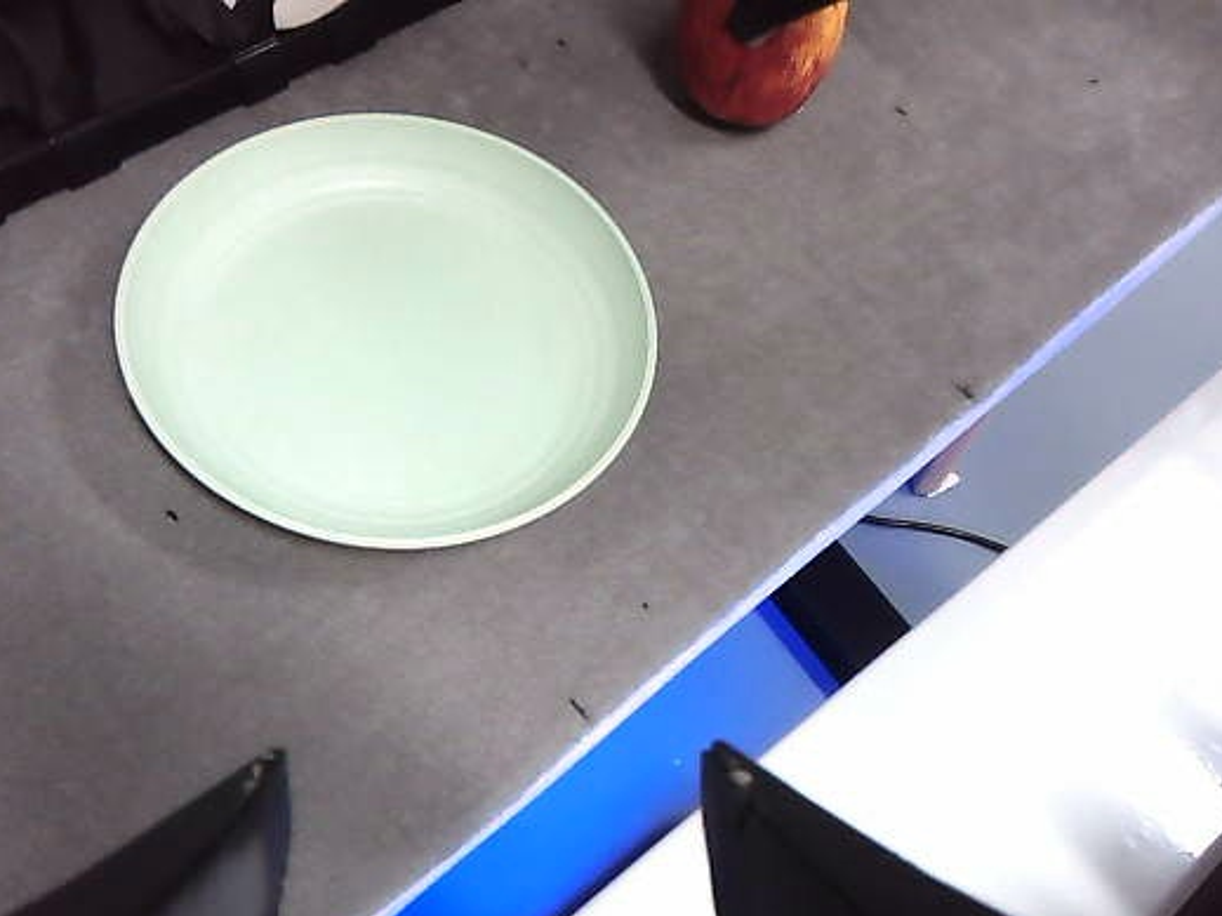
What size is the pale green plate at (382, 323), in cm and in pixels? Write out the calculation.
True size ≈ 19.8 cm
Edge pixels: (116, 332), (653, 332)
Size in pixels = 653 − 116 = 537 px
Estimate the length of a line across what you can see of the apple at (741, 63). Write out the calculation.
True size ≈ 6.4 cm
Edge pixels: (681, 63), (832, 63)
Size in pixels = 832 − 681 = 151 px
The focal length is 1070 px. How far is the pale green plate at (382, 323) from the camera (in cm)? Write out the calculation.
Depth = focal length × true size / size in pixels = 1070 × 19.8 / 537 = 39.5 cm
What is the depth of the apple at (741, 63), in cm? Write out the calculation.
Depth = focal length × true size / size in pixels = 1070 × 6.4 / 151 = 45.4 cm
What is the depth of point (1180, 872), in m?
0.365
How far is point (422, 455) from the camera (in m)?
0.396
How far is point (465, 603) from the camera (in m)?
0.378
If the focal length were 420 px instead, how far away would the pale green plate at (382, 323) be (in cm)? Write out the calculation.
Depth = focal length × true size / size in pixels = 420 × 19.8 / 537 = 15.5 cm
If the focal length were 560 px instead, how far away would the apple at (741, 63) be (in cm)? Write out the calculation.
Depth = focal length × true size / size in pixels = 560 × 6.4 / 151 = 23.7 cm
